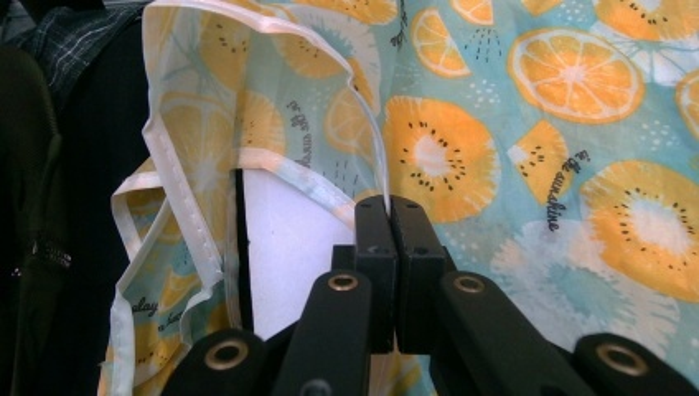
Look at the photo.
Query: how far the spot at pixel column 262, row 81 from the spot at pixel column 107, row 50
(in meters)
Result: 0.141
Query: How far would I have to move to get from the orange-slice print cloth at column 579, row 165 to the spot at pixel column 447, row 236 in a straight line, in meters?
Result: 0.054
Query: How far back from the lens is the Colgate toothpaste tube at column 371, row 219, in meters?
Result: not in the image
